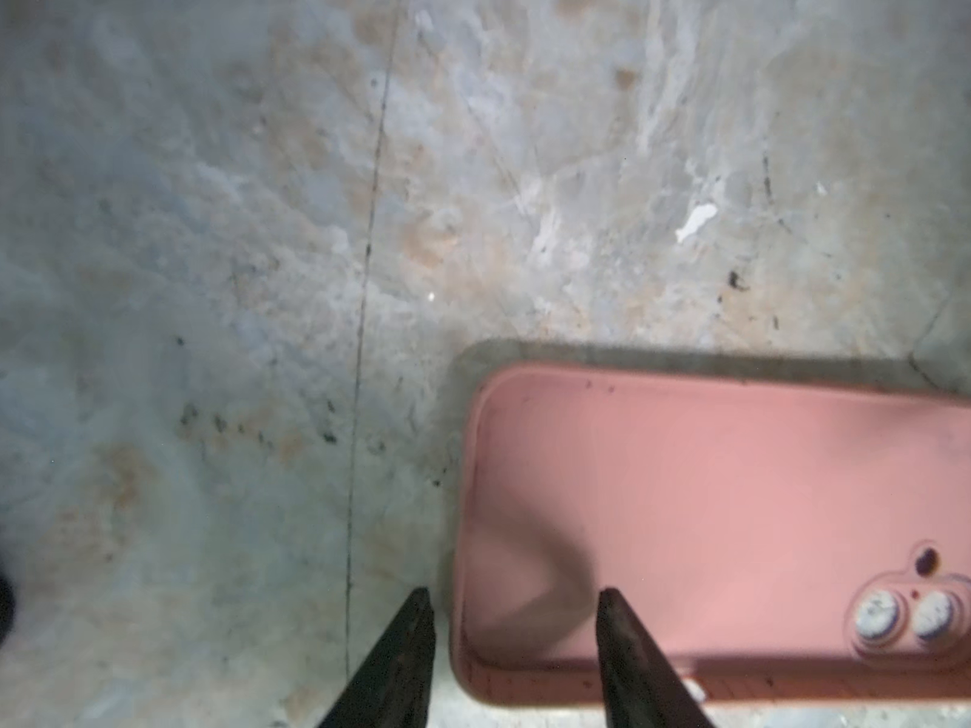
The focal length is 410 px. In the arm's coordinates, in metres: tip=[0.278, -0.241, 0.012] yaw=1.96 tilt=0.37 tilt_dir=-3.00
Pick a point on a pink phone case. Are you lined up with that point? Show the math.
Pink phone case: at (777, 514)
Where the gripper would land: (506, 601)
Gap right in the picture: about 0.070 m
Gap up in the picture: about 0.017 m
Picture right, in the arm's axes = (cos(yaw), sin(yaw)) = (cos(1.96), sin(1.96)) = (-0.379, 0.925)
Picture up, in the arm's axes = (-sin(yaw), cos(yaw)) = (-0.925, -0.379)
Move = gap right * picture right + gap up * picture up = 0.070 * (-0.379, 0.925) + 0.017 * (-0.925, -0.379) = (-0.042, 0.058) m
Goal = tip + move = (0.278, -0.241) + (-0.042, 0.058) = (0.236, -0.183) m
Length of the move = sqrt((-0.042)^2 + 0.058^2) = 0.072 m
Lined up (within 0.02 m)? 0.072 >= 0.02, so no
